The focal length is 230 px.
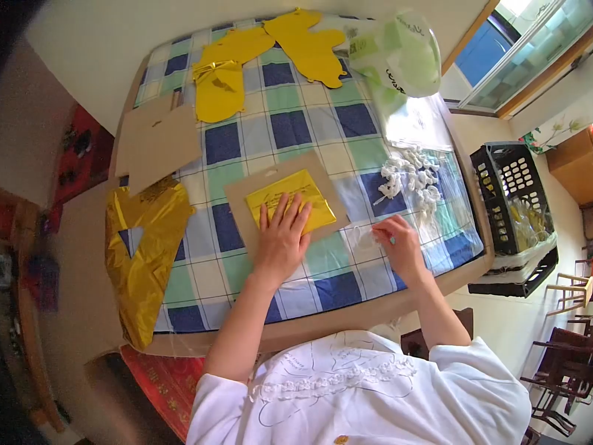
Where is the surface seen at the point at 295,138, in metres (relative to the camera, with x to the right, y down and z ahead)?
(-0.004, -0.171, 0.443)

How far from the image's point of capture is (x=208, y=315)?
1.224 ft

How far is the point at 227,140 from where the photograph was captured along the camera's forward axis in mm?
438

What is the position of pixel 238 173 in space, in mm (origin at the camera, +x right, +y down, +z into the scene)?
(-112, -94, 425)

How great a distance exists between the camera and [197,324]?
367 mm

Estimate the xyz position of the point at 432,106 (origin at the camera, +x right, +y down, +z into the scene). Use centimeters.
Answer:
(36.9, -32.4, 48.8)

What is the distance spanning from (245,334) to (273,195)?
0.810 feet

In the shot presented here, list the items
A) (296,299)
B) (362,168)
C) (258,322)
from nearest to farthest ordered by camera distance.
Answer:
(258,322) < (296,299) < (362,168)

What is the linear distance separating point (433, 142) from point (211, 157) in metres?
0.515

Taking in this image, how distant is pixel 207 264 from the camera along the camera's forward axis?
390 millimetres

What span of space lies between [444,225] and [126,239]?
0.694m

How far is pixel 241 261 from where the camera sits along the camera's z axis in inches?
15.52

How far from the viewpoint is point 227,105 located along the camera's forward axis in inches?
17.61

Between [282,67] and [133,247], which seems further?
[282,67]

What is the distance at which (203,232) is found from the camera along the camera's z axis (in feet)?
1.313

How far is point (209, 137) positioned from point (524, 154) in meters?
0.973

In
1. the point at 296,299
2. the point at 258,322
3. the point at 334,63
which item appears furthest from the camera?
the point at 334,63

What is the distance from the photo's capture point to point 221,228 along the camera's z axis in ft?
1.325

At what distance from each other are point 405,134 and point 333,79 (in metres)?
0.219

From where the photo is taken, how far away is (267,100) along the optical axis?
0.457 m

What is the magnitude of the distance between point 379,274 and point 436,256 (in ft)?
0.437

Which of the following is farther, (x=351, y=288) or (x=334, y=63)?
(x=334, y=63)
